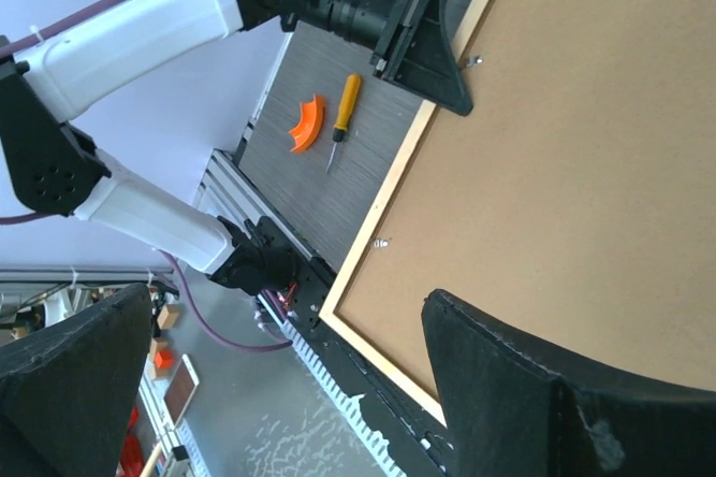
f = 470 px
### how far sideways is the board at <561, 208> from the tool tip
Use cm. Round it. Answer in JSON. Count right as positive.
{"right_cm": 24}

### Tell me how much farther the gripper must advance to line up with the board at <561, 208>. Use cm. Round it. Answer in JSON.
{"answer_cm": 20}

